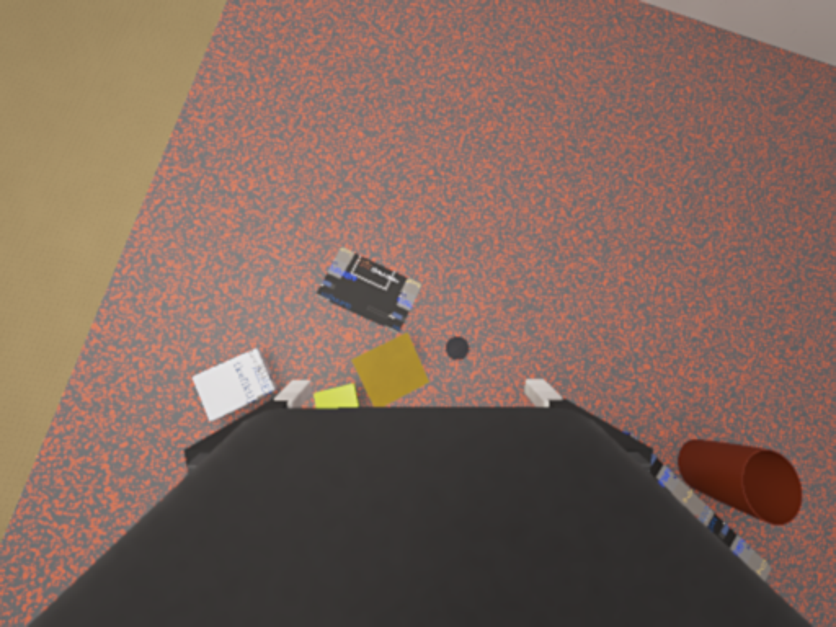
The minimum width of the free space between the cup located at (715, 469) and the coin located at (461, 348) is 0.234m.
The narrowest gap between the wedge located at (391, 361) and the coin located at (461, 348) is 0.027m.
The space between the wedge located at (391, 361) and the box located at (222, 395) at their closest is 0.067m.
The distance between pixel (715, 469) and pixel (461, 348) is 0.243m.
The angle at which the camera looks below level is 77°.
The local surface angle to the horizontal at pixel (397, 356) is 19°.
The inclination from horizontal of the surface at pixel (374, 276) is 0°.
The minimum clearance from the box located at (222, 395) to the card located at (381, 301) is 0.067m.
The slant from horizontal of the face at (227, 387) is 0°.
